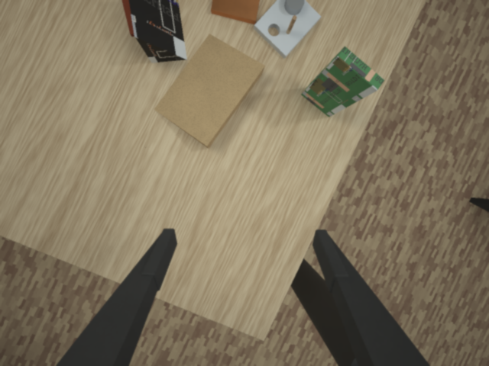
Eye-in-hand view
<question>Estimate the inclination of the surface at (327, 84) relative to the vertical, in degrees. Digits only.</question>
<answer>0</answer>
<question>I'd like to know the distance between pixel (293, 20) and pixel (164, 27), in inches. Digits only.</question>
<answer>6.9</answer>
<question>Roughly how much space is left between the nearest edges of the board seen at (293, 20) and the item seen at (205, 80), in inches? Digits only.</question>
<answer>1.7</answer>
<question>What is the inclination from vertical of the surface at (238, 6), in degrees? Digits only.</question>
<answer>90</answer>
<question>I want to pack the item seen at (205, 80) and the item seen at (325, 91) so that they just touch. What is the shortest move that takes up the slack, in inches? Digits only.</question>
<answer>2.7</answer>
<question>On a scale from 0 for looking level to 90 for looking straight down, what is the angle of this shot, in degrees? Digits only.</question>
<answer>84</answer>
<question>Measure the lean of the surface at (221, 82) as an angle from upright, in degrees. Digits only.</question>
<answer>74</answer>
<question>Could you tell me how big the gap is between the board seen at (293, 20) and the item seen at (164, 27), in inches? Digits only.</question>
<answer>4.1</answer>
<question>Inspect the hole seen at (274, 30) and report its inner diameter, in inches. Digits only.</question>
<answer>0.7</answer>
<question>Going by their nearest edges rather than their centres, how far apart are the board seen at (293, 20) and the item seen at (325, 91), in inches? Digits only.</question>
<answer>2.2</answer>
